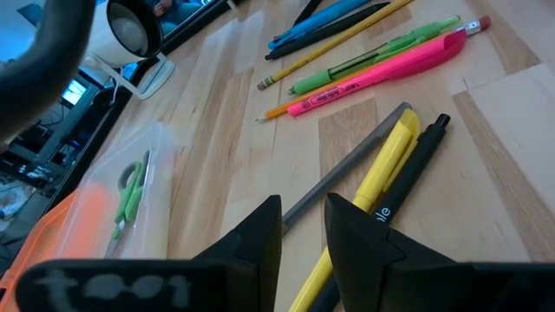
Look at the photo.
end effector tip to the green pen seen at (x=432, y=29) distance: 6.9 in.
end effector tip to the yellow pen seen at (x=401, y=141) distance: 3.3 in.
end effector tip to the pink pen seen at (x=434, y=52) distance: 5.8 in.
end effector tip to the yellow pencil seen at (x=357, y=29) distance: 8.6 in.
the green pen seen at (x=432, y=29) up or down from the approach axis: Up.
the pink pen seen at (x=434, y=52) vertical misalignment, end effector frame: Up by 2.3 in.
